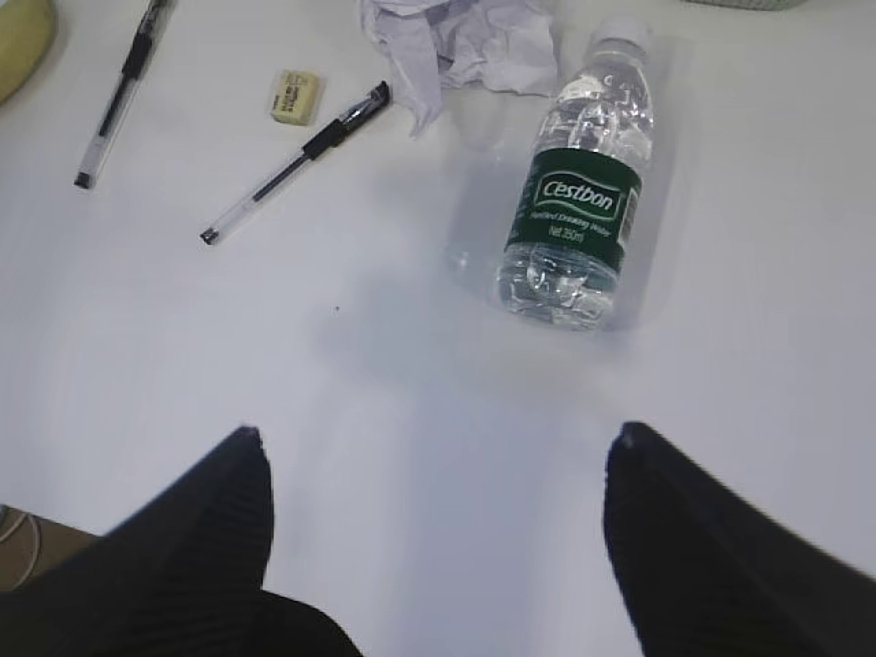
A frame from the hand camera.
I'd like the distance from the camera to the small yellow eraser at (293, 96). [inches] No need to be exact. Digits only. 17
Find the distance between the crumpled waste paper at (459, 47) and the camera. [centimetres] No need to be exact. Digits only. 42
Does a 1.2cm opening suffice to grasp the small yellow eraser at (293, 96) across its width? No.
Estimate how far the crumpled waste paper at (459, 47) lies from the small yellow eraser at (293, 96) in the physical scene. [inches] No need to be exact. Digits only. 4
